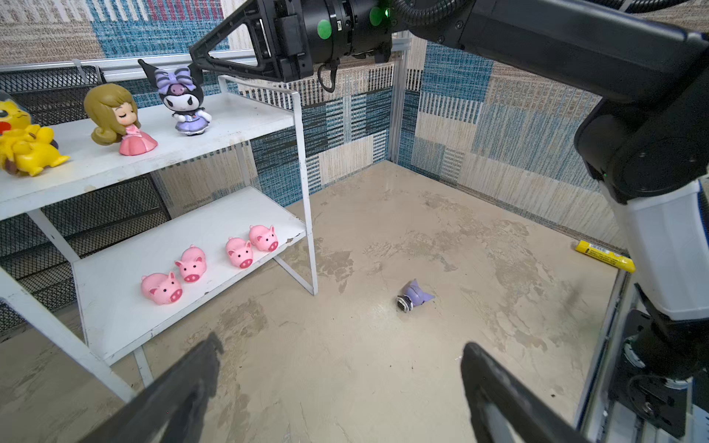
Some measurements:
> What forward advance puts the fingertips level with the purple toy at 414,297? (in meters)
0.287 meters
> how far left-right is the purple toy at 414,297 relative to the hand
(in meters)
right: 0.144 meters
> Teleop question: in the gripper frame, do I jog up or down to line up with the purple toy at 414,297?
down
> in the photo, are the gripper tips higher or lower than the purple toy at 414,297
lower
